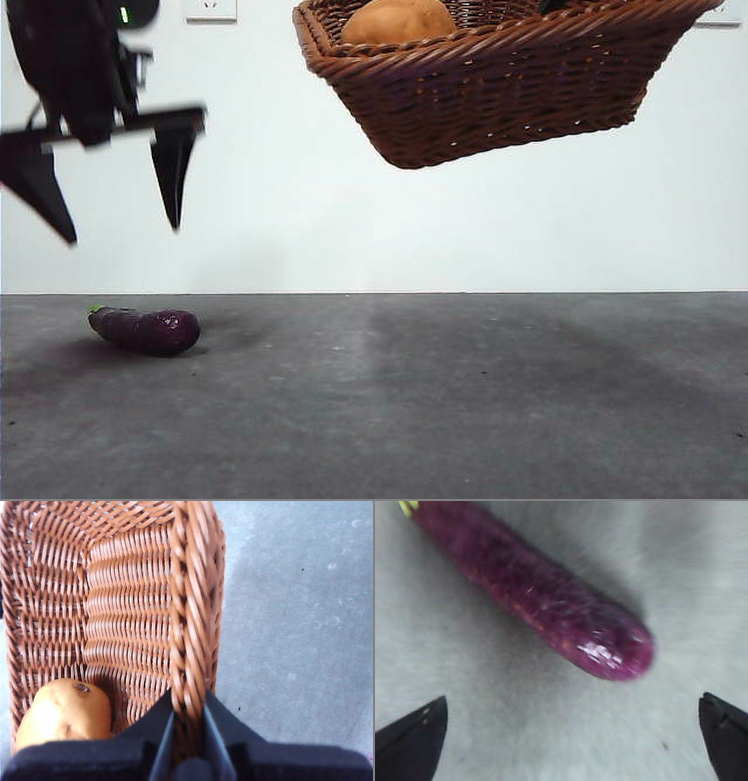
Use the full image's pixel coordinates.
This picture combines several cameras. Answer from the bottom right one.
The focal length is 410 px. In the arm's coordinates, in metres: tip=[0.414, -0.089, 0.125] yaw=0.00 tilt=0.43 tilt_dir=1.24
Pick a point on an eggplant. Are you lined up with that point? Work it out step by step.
Eggplant: pixel (533, 593)
Going straight down, the gripper lands at: (547, 678)
Offset right in the image ≈ -0.009 m
Offset up in the image ≈ 0.047 m
Image right, in the arm's axes = (cos(yaw), sin(yaw)) = (cos(0.00), sin(0.00)) = (1.000, 0.000)
Image up, in the arm's axes = (-sin(yaw), cos(yaw)) = (0.000, 1.000)
Move = offset right × image right + offset up × image up = -0.009 × (1.000, 0.000) + 0.047 × (0.000, 1.000) = (-0.009, 0.047) m
Target = tip + move = (0.414, -0.089) + (-0.009, 0.047) = (0.405, -0.042) m
Distance to move = √((-0.009)² + 0.047²) = 0.048 m
Lined up (within 0.02 m)? 0.048 ≥ 0.02, so no
